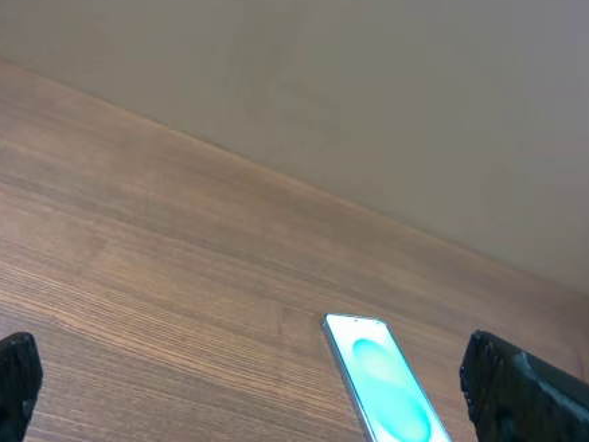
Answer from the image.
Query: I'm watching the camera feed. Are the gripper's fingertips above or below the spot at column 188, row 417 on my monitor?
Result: The gripper's fingertips appear above the spot at column 188, row 417 in the image.
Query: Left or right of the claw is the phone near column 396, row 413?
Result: Compared with the jaws, the phone is off to the right.
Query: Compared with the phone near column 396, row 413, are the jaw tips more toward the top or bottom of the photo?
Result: The jaw tips are nearer the top of the photo than the phone near column 396, row 413.
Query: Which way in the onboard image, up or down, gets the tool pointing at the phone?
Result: In the wrist camera frame, the gripper points at the phone by going down.
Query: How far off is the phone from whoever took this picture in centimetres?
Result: In this image, the depth of the phone is roughly 33.2cm.
